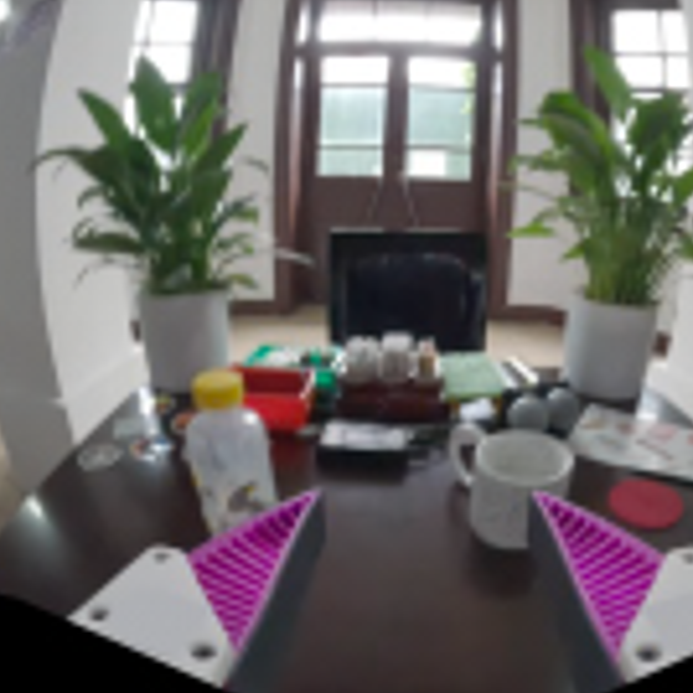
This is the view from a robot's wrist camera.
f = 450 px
Q1. The spot at pixel column 121, row 545 is how far from the spot at column 400, row 281?
A1. 0.868m

Q2. From the viewpoint of this shot, is the white mug at column 509, row 483 under 0.2m away? Reply YES or NO.
A2. NO

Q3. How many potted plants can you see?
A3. There are two potted plants.

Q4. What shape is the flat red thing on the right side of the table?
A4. It is round, like a disc.

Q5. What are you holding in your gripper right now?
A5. Nothing, the gripper is open and empty.

Q6. which one is more distant the spot at column 400, row 281 or the dark table at column 400, row 623
A6. the spot at column 400, row 281

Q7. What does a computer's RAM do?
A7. It temporarily stores the data and programs the computer is currently using.

